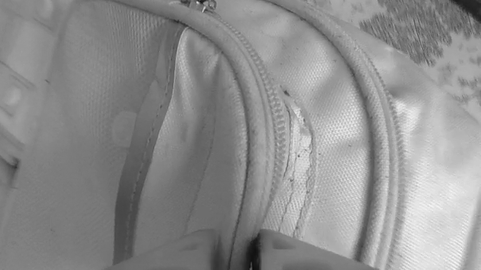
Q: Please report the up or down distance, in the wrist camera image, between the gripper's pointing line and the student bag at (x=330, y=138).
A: 0.9 inches up
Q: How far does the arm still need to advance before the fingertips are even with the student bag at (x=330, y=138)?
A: 1.0 inches
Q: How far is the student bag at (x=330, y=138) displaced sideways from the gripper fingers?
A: 1.3 inches right
